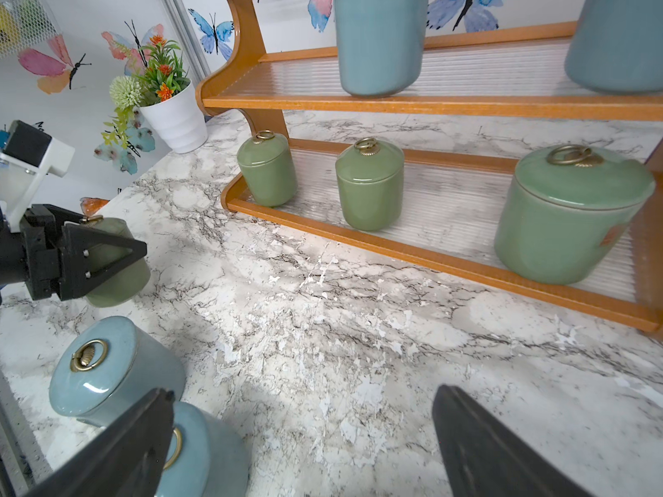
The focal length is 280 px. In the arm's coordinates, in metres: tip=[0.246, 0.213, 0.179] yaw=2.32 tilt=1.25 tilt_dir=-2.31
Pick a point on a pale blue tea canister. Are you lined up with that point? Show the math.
Pale blue tea canister: pixel (113, 363)
Going straight down, the gripper lands at: (355, 480)
Gap right in the picture: about -0.179 m
Gap up in the picture: about 0.063 m
Picture right, in the arm's axes = (cos(yaw), sin(yaw)) = (cos(2.32), sin(2.32)) = (-0.681, 0.732)
Picture up, in the arm's axes = (-sin(yaw), cos(yaw)) = (-0.732, -0.681)
Move = gap right * picture right + gap up * picture up = -0.179 * (-0.681, 0.732) + 0.063 * (-0.732, -0.681) = (0.076, -0.174) m
New position = tip + move = (0.246, 0.213) + (0.076, -0.174) = (0.322, 0.039) m
Length of the move = sqrt(0.076^2 + (-0.174)^2) = 0.190 m
Lined up (within 0.02 m)? 0.190 >= 0.02, so no
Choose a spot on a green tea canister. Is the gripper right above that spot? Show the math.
Green tea canister: pixel (262, 156)
Going straight down, the gripper lands at: (355, 480)
Gap right in the picture: about -0.070 m
Gap up in the picture: about 0.302 m
Picture right, in the arm's axes = (cos(yaw), sin(yaw)) = (cos(2.32), sin(2.32)) = (-0.681, 0.732)
Picture up, in the arm's axes = (-sin(yaw), cos(yaw)) = (-0.732, -0.681)
Move = gap right * picture right + gap up * picture up = -0.070 * (-0.681, 0.732) + 0.302 * (-0.732, -0.681) = (-0.173, -0.257) m
New position = tip + move = (0.246, 0.213) + (-0.173, -0.257) = (0.073, -0.044) m
Length of the move = sqrt((-0.173)^2 + (-0.257)^2) = 0.310 m
Lined up (within 0.02 m)? 0.310 >= 0.02, so no
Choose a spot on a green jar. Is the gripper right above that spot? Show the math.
Green jar: pixel (577, 194)
Going straight down, the gripper lands at: (355, 480)
Gap right in the picture: about 0.184 m
Gap up in the picture: about 0.135 m
Picture right, in the arm's axes = (cos(yaw), sin(yaw)) = (cos(2.32), sin(2.32)) = (-0.681, 0.732)
Picture up, in the arm's axes = (-sin(yaw), cos(yaw)) = (-0.732, -0.681)
Move = gap right * picture right + gap up * picture up = 0.184 * (-0.681, 0.732) + 0.135 * (-0.732, -0.681) = (-0.224, 0.043) m
New position = tip + move = (0.246, 0.213) + (-0.224, 0.043) = (0.022, 0.256) m
Length of the move = sqrt((-0.224)^2 + 0.043^2) = 0.228 m
Lined up (within 0.02 m)? 0.228 >= 0.02, so no
